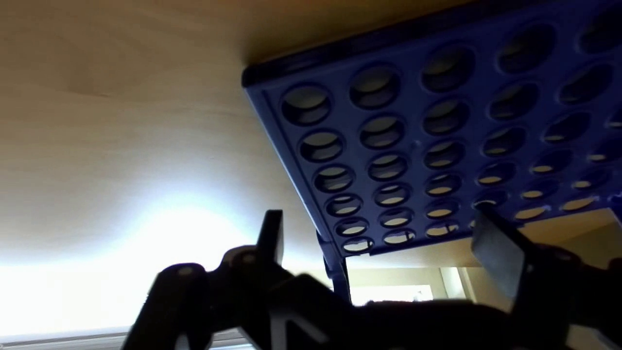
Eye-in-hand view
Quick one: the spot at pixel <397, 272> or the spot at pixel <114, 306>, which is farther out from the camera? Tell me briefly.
The spot at pixel <397, 272> is further away.

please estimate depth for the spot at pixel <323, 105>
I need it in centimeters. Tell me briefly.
About 18.8cm from the camera.

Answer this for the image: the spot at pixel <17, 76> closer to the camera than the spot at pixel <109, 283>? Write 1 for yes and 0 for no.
1

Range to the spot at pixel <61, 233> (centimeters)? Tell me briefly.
32.3cm or so.

